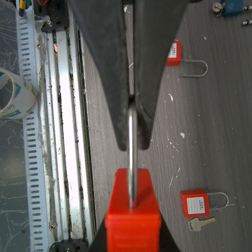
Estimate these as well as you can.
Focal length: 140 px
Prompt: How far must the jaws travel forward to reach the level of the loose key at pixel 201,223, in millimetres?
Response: 102 millimetres

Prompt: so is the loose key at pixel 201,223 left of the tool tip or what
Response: No

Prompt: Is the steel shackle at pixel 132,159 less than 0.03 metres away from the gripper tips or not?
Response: No

